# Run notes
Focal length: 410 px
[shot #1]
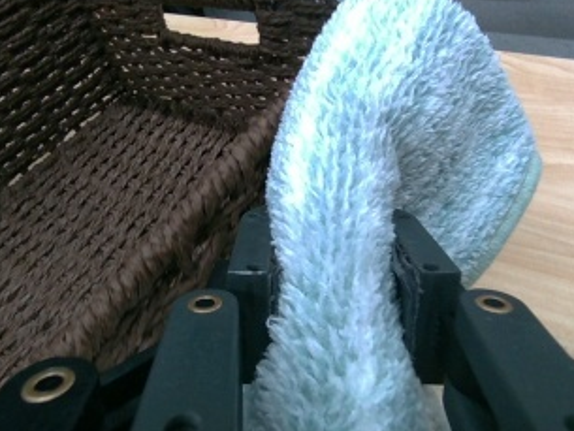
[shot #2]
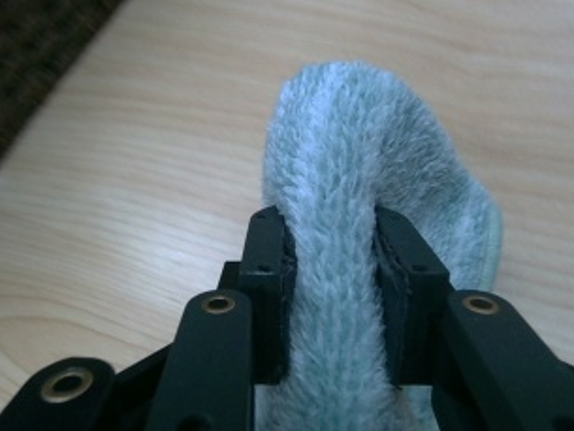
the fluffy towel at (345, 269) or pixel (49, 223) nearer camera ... The fluffy towel at (345, 269).
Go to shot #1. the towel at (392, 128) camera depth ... 8.9 cm.
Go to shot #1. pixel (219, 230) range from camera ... 15.1 cm.
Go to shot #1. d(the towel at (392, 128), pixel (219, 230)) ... 8.2 cm.
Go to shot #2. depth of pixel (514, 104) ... 18.3 cm.
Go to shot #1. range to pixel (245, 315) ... 7.6 cm.
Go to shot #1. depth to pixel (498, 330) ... 6.3 cm.
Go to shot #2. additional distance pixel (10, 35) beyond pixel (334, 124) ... 9.7 cm.
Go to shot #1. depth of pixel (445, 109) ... 10.0 cm.
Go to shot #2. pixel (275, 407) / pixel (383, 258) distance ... 3.6 cm.
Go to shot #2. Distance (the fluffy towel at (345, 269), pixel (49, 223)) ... 15.4 cm.
